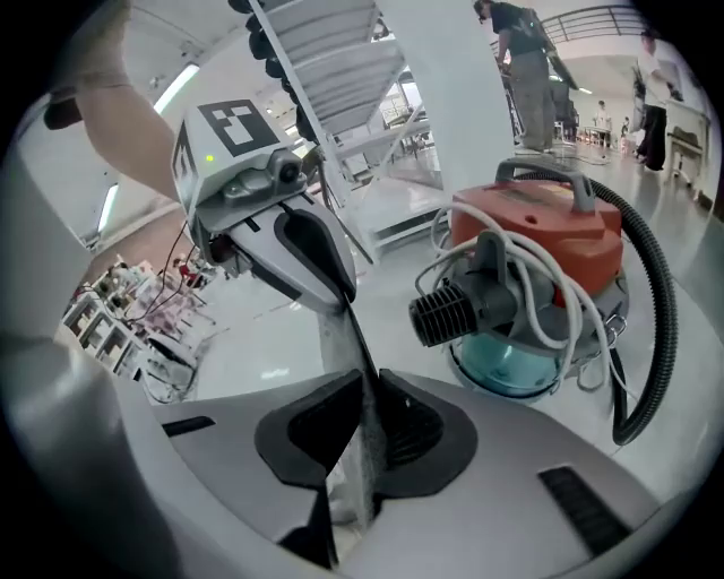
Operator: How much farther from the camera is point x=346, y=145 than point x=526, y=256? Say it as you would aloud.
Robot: fifty-five centimetres
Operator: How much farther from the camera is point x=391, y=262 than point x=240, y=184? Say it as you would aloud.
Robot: eighty-one centimetres
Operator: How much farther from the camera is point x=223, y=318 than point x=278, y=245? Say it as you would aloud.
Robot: one hundred nine centimetres
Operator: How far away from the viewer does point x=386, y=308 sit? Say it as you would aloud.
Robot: seventy-one centimetres
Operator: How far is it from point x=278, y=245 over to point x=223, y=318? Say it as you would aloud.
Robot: one hundred sixty-four centimetres
